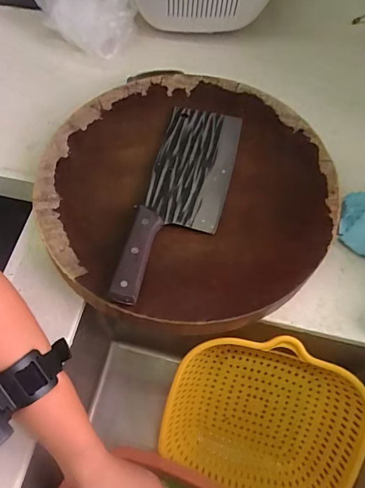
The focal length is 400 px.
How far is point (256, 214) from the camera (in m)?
0.46
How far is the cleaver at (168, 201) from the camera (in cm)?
46.0
